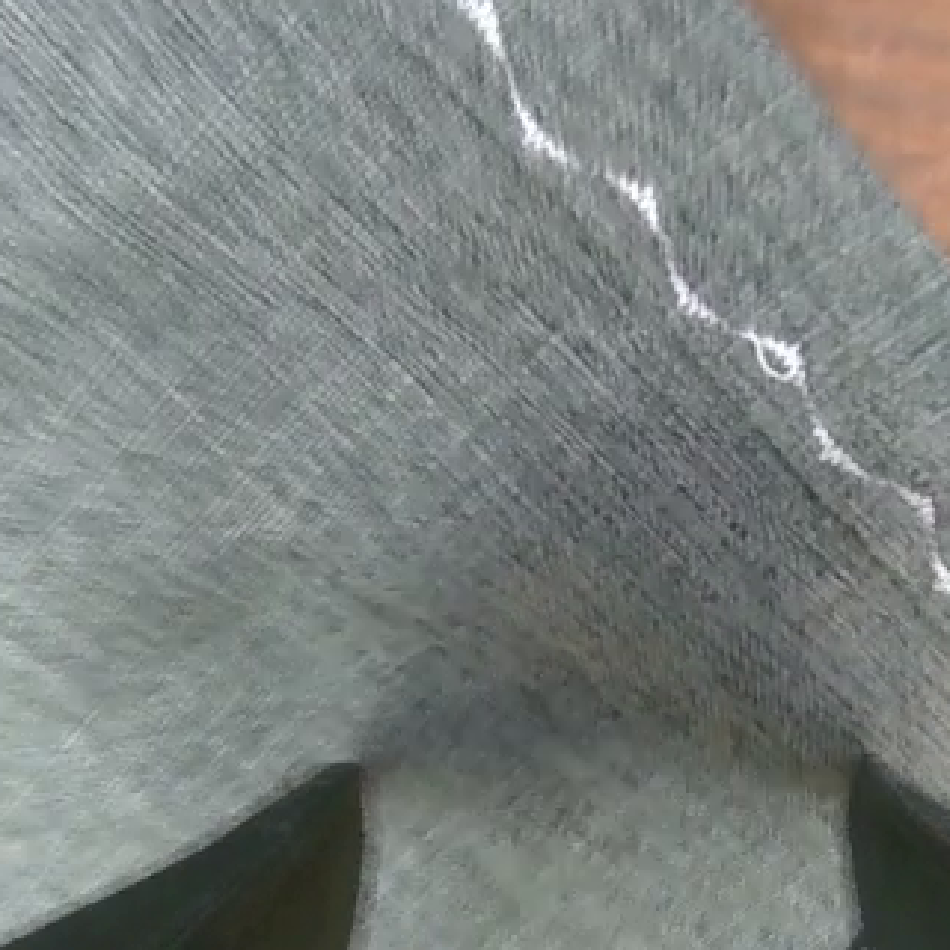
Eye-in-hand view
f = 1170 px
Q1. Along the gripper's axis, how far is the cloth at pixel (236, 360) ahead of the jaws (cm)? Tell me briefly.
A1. That'd be 2.9 cm.

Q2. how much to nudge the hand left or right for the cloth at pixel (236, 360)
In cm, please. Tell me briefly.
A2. 4.2 cm to the left.

